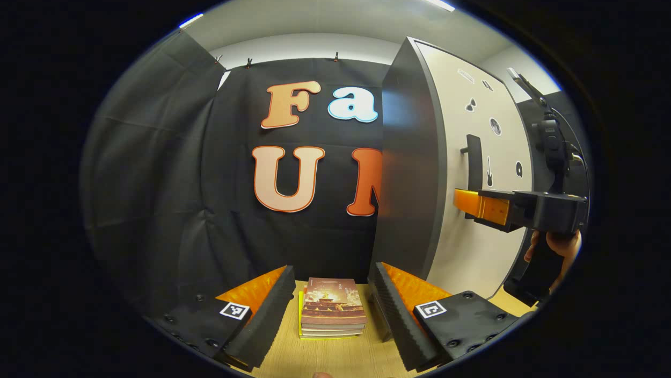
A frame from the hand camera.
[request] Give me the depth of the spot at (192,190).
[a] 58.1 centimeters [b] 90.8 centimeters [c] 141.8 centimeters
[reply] a
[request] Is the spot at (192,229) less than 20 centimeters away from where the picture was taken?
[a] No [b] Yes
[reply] a
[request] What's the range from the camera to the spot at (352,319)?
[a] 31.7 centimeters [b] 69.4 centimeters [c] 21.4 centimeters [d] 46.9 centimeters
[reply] a
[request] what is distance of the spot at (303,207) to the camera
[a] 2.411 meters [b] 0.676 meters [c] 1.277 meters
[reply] b
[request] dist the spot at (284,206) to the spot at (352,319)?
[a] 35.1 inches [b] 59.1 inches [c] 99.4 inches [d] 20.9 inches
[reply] d
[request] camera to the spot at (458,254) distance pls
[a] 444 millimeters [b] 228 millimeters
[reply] b
